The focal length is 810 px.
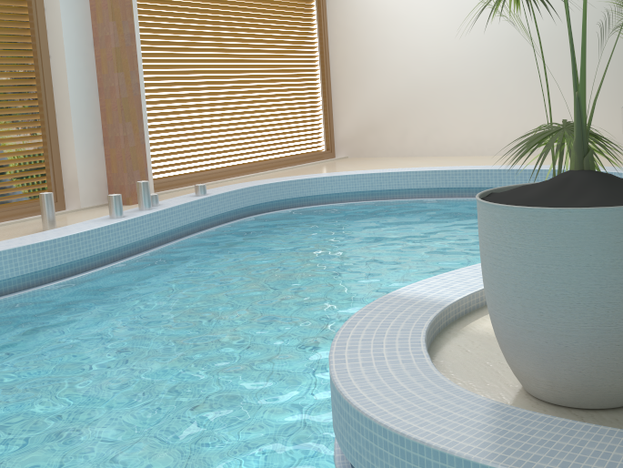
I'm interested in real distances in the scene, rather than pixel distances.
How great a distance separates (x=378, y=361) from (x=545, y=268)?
74cm

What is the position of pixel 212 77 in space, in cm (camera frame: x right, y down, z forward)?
(-129, -203, 1048)

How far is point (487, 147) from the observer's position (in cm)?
1129

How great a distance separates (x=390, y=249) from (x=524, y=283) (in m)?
4.10

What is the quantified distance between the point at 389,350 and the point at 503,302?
1.88 ft

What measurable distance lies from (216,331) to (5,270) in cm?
197

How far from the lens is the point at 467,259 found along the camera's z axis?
19.3ft

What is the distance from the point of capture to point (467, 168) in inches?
352

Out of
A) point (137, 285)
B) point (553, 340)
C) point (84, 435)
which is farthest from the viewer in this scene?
point (137, 285)

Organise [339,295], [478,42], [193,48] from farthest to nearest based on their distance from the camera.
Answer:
[478,42], [193,48], [339,295]

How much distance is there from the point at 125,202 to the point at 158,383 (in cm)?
485

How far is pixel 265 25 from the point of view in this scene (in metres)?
11.4

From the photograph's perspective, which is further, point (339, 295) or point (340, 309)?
point (339, 295)

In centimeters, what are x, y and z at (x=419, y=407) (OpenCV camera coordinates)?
(32, 51, 237)

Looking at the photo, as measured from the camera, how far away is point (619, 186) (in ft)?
7.88

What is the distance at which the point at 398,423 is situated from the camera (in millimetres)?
2266

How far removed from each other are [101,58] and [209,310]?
13.7ft

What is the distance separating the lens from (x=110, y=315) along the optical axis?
4991 mm

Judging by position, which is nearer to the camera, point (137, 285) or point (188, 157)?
point (137, 285)

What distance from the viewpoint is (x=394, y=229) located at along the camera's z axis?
24.1 feet

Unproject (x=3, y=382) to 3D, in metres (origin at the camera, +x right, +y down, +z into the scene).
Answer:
(-1.46, 0.70, 3.89)

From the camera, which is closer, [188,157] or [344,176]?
[344,176]

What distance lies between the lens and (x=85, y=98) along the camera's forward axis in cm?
810
